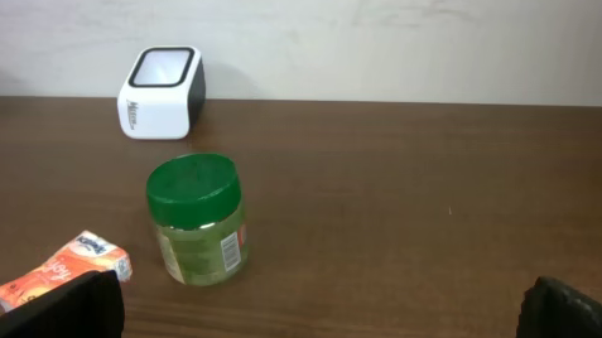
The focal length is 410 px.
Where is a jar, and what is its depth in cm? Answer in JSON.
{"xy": [193, 184], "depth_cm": 28.9}
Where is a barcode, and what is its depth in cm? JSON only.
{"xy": [230, 244], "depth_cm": 30.4}
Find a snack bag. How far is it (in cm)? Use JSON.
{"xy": [86, 255], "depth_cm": 30.4}
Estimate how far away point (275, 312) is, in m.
0.29
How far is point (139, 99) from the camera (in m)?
0.50
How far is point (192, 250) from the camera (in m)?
0.29
